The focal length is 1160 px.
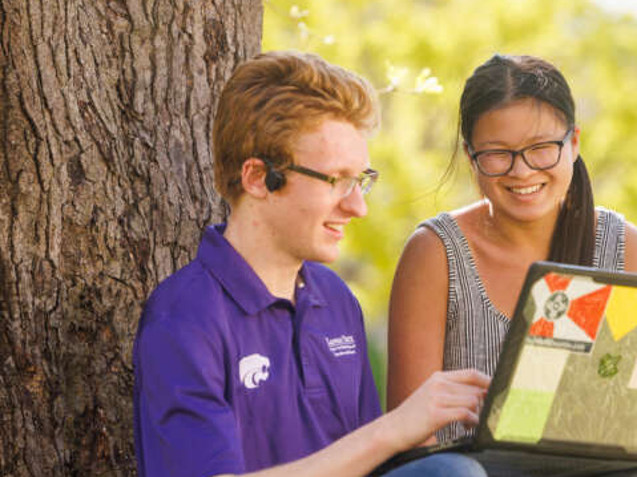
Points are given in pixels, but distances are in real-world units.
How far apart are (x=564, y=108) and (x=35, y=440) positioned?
1611mm

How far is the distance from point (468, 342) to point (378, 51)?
36.0 ft

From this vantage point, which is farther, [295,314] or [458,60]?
[458,60]

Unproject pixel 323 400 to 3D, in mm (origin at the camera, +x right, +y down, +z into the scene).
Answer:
(12, 358, 2555)

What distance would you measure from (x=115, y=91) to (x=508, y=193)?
3.59ft

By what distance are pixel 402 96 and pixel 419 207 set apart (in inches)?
64.4

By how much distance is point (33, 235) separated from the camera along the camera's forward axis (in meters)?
2.91

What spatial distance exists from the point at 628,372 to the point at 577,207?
1.13 meters

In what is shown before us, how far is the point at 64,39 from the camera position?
302cm

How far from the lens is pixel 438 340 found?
3130mm

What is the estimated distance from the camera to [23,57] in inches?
116

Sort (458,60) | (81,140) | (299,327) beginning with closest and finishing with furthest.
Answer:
1. (299,327)
2. (81,140)
3. (458,60)

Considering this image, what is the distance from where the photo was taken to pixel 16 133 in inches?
115

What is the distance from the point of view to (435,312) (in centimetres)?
316

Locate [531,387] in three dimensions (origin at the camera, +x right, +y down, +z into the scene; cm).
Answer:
(40, 28, 216)

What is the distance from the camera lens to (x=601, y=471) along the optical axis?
2499 mm

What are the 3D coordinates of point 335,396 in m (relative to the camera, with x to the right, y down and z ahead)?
(0.04, 0.35, 2.59)

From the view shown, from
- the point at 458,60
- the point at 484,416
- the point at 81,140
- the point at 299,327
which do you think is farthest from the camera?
the point at 458,60

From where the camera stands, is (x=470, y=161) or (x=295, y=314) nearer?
(x=295, y=314)

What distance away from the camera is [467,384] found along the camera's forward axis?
2.19m

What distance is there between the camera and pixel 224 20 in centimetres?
335

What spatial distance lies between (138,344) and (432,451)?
620 millimetres

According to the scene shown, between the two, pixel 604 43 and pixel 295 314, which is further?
pixel 604 43
